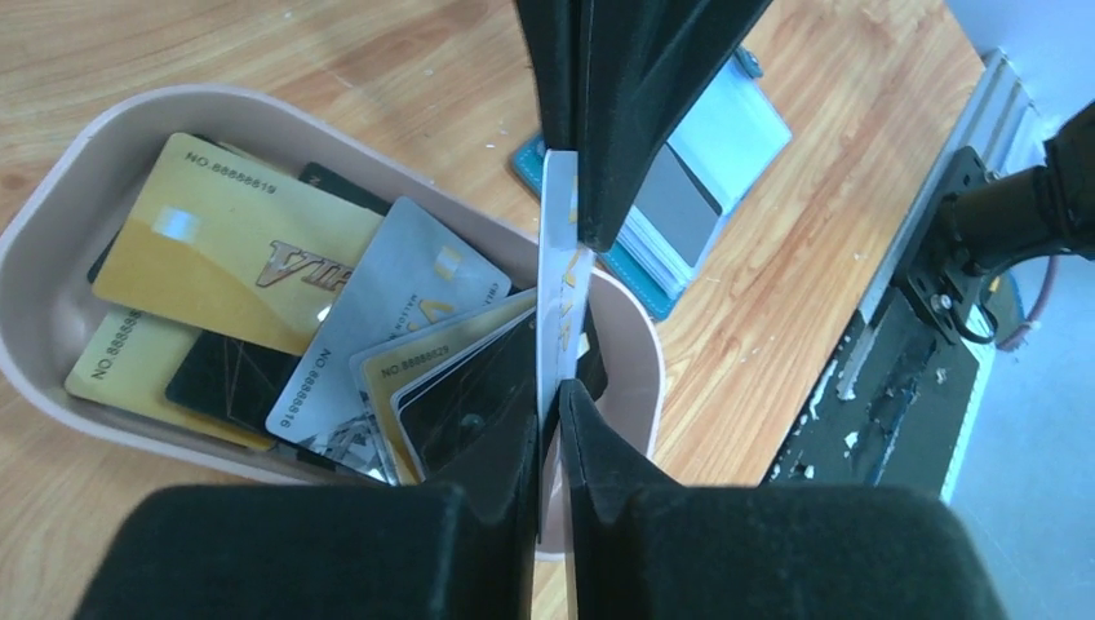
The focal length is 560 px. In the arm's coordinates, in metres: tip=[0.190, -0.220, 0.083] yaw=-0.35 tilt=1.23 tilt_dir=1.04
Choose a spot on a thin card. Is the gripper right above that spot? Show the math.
Thin card: at (400, 361)
Spot straight below the gripper: (463, 416)
Offset right in the picture ≈ -0.031 m
Offset up in the picture ≈ 0.012 m
Picture right, in the arm's axes = (cos(yaw), sin(yaw)) = (cos(-0.35), sin(-0.35)) = (0.939, -0.343)
Picture up, in the arm's axes = (-sin(yaw), cos(yaw)) = (0.343, 0.939)
Move = offset right * picture right + offset up * picture up = -0.031 * (0.939, -0.343) + 0.012 * (0.343, 0.939) = (-0.025, 0.022) m
New position = tip + move = (0.190, -0.220) + (-0.025, 0.022) = (0.165, -0.198) m
Distance to move = sqrt((-0.025)^2 + 0.022^2) = 0.033 m
Lined up (within 0.02 m)? 0.033 >= 0.02, so no
